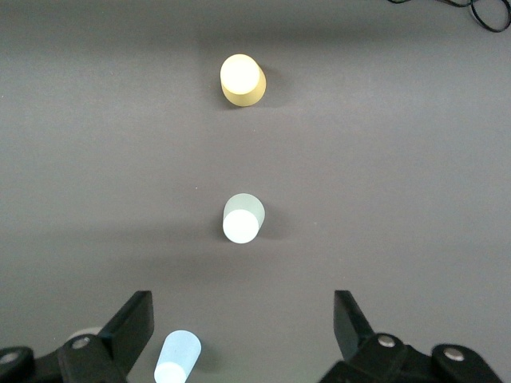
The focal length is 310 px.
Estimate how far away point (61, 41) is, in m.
0.53
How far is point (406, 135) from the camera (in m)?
0.54
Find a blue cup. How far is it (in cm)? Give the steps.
Location: (176, 357)
Edges: (160, 352), (194, 364)
Apparent size = sqrt((194 - 160)^2 + (364 - 352)^2) = 36 px
Physical size: about 6.9 cm
Distance = focal length * physical size / apparent size = 310 * 6.9 / 36 = 59.4 cm
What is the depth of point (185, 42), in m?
0.52
